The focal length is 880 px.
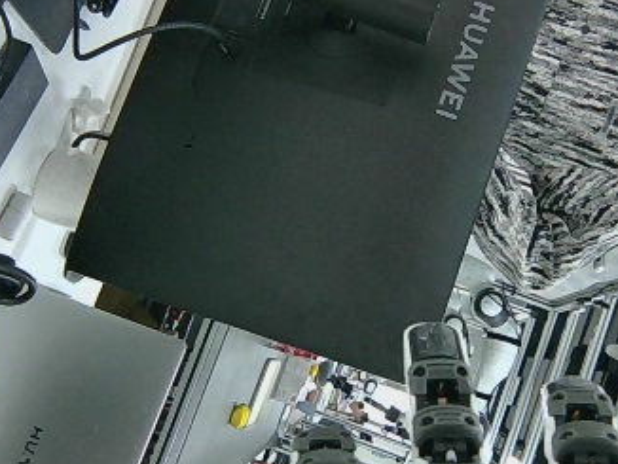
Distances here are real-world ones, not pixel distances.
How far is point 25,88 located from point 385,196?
32.3 centimetres

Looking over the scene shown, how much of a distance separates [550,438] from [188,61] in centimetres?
60.9

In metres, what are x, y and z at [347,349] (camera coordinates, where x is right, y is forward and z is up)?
(0.031, 0.685, -0.092)

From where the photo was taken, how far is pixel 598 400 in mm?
208

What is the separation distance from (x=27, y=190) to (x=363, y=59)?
0.374m

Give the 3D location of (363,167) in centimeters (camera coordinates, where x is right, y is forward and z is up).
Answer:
(4.4, 71.2, 5.2)

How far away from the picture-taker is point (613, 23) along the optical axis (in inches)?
52.65

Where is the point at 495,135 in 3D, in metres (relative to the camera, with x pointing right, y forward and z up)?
(0.152, 0.706, 0.079)

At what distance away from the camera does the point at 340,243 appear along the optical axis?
0.702 m

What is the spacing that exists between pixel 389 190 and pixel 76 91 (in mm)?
387

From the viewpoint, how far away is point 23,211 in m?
0.869

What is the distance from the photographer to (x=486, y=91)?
0.714 meters

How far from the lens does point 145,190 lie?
0.749 metres

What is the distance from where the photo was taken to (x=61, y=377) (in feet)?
2.730

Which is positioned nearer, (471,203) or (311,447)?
(311,447)

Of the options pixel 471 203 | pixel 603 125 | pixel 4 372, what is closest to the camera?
pixel 471 203

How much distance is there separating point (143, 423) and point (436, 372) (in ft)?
2.017

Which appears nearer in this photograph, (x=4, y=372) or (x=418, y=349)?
(x=418, y=349)

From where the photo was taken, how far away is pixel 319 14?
0.749m

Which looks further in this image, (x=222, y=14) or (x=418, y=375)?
(x=222, y=14)

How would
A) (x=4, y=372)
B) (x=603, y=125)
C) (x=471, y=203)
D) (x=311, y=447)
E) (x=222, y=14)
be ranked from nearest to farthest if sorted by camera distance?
1. (x=311, y=447)
2. (x=471, y=203)
3. (x=222, y=14)
4. (x=4, y=372)
5. (x=603, y=125)

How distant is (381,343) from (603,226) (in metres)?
0.850

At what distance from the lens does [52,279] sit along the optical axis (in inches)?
40.43
